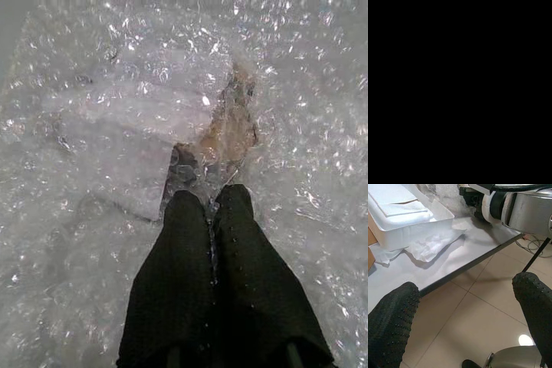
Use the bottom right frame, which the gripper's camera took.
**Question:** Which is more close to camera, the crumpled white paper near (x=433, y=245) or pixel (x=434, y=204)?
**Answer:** Closer: the crumpled white paper near (x=433, y=245)

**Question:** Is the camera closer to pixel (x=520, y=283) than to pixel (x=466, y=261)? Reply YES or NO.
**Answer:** YES.

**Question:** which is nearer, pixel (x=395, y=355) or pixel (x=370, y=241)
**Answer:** Pretty sure it's pixel (x=395, y=355).

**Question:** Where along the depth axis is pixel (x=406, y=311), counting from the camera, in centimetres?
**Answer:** About 7.6 cm from the camera.

